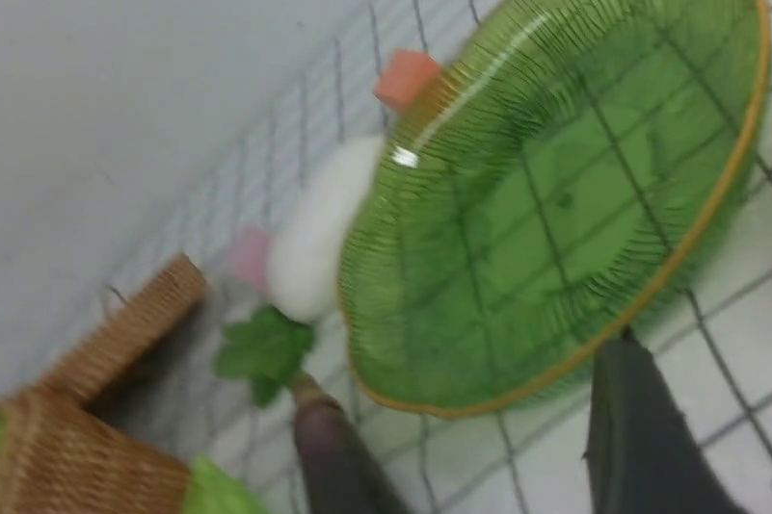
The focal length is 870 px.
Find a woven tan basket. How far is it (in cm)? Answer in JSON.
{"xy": [142, 322], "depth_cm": 62.4}
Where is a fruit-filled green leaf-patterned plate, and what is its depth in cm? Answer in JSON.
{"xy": [545, 214], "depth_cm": 42.6}
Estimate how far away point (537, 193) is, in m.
0.441
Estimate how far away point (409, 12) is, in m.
0.716
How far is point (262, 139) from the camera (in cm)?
83.8
